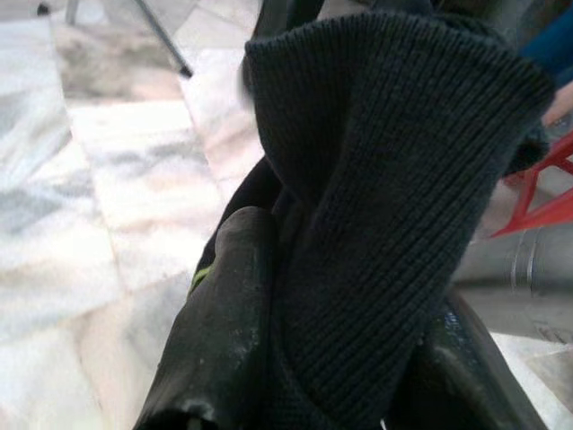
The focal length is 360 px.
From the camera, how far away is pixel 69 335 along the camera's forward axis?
0.699 m

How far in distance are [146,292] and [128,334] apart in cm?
8.9

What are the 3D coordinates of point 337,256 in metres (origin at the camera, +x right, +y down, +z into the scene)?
(0.009, 0.007, 0.061)

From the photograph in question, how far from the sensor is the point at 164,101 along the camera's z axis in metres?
0.996

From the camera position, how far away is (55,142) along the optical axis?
89.0 centimetres

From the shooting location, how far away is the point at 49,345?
0.685 m

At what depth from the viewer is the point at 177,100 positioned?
1.005 m

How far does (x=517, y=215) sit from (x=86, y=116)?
116.2 cm

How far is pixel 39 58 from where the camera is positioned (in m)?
1.011

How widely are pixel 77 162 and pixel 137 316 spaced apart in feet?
1.361

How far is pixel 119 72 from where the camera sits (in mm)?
1023

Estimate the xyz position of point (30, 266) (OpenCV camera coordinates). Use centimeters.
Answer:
(-53.4, 10.7, 74.4)

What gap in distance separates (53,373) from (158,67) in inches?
32.50

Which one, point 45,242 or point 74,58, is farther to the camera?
point 74,58

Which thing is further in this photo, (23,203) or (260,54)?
(23,203)

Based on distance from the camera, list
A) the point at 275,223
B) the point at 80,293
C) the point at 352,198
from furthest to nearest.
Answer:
1. the point at 80,293
2. the point at 275,223
3. the point at 352,198

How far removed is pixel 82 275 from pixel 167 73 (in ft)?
2.035

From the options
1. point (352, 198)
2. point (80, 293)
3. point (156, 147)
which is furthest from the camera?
point (156, 147)

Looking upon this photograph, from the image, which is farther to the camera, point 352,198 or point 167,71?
point 167,71

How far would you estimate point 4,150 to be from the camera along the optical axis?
863 mm

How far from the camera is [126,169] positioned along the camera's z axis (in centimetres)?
88.4

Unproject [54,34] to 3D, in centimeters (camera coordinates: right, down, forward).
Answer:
(-68.8, -53.6, 106.1)
